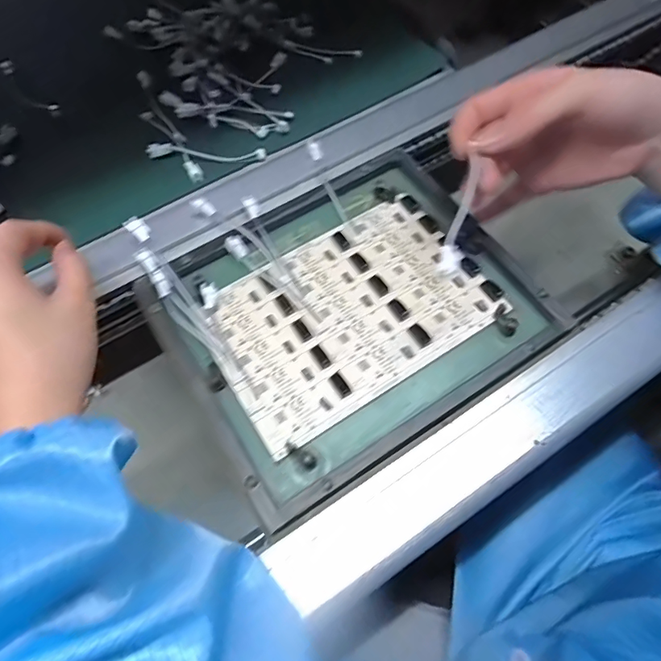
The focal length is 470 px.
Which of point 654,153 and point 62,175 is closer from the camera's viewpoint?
point 654,153

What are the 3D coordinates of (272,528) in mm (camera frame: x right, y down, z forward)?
(-33, 112, 267)

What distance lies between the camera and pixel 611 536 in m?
0.453

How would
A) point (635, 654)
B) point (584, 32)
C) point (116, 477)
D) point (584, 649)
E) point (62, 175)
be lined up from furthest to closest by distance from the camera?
point (62, 175), point (584, 32), point (584, 649), point (635, 654), point (116, 477)

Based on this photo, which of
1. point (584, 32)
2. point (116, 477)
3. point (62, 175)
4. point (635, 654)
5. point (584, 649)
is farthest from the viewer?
point (62, 175)

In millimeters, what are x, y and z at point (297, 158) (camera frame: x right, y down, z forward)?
(-27, -139, 382)

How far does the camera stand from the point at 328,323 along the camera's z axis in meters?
0.332

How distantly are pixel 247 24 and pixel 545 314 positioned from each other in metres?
0.387

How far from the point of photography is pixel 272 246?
352 millimetres

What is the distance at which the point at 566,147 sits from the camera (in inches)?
11.87

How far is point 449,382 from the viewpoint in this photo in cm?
30.9

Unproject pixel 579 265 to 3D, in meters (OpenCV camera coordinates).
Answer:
(0.256, -0.067, 0.485)

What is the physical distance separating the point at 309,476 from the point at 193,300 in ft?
0.487

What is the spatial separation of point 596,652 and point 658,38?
0.548m

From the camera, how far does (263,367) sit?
319 millimetres

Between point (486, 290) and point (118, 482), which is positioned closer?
point (118, 482)

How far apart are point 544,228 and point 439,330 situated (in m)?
0.248

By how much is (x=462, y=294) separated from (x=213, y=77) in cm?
29.6

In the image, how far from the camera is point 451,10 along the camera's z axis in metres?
0.632

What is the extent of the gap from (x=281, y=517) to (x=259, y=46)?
1.362ft

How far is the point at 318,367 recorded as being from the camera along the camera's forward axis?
1.041ft

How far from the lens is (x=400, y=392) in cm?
30.9

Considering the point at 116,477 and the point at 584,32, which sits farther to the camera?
the point at 584,32
